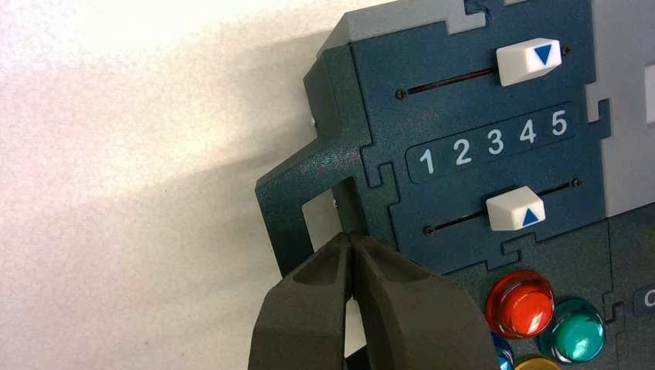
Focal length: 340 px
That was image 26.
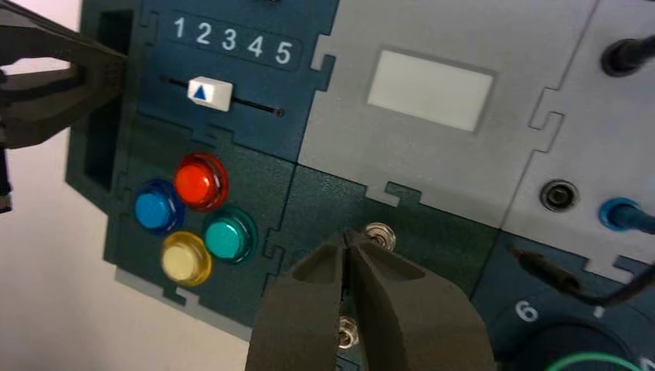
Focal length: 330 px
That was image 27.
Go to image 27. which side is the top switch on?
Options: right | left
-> left
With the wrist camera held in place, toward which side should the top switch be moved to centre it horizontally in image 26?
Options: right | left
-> left
